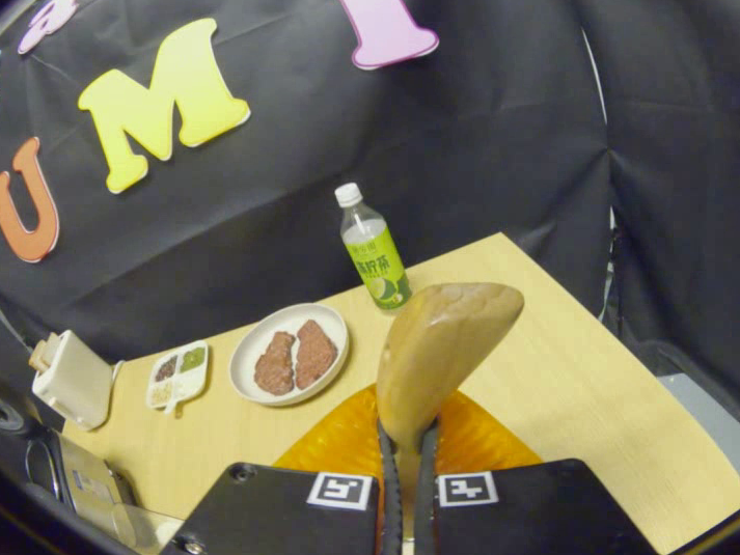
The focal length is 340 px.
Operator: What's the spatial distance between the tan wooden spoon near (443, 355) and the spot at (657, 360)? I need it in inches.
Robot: 41.8 in
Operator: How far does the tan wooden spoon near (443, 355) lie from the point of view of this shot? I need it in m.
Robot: 0.088 m
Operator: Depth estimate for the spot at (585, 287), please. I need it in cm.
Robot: 82.7 cm
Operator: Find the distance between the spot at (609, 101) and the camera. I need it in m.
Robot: 0.491 m
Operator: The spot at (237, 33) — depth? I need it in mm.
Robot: 416 mm
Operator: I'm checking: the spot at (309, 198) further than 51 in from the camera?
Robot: no
